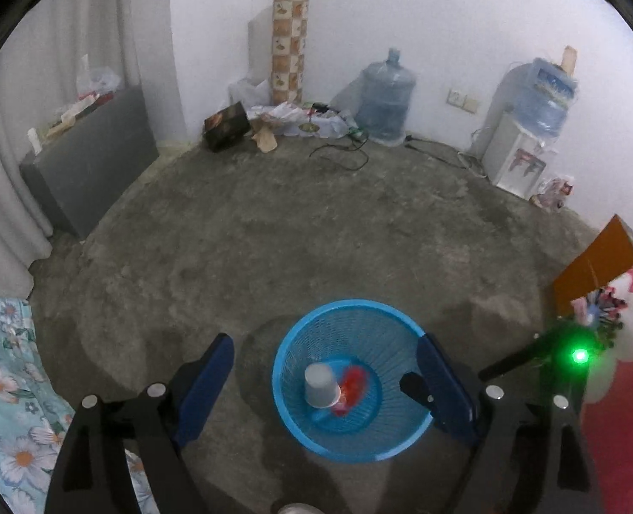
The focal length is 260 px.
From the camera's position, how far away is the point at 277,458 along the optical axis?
0.429 meters

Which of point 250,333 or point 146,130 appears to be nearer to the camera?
point 250,333

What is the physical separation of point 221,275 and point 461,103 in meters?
1.376

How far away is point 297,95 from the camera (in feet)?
3.913

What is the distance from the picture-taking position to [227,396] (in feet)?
1.649

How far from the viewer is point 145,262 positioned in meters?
0.702

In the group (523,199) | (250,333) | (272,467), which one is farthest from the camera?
(523,199)

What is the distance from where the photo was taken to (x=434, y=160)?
3.733ft

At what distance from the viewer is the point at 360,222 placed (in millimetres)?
832

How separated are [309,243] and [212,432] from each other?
57.2 centimetres

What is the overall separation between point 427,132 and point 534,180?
650 mm

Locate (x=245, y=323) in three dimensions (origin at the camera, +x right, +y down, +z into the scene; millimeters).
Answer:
(-176, 163, 613)

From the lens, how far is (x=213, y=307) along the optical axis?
63.1 centimetres

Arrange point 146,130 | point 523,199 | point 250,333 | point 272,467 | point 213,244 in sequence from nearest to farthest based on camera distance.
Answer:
1. point 272,467
2. point 250,333
3. point 213,244
4. point 146,130
5. point 523,199

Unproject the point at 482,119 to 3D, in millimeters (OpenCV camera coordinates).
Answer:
(887, -761, 1059)

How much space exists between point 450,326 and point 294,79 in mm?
1294

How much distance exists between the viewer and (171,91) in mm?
873

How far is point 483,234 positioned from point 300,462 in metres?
0.957

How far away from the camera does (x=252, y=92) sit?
1.143 meters

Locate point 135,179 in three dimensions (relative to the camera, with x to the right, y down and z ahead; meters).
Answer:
(-0.816, -0.362, 0.940)

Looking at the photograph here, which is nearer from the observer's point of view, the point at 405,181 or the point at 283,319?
the point at 283,319

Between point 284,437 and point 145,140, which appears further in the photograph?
point 145,140

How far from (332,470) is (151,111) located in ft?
5.066
